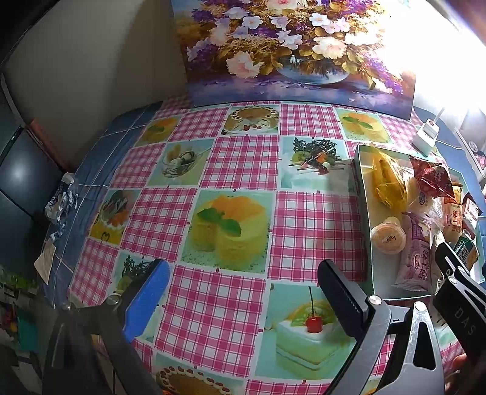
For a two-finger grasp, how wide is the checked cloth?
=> About 119 mm.
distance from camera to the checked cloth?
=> About 298 mm.
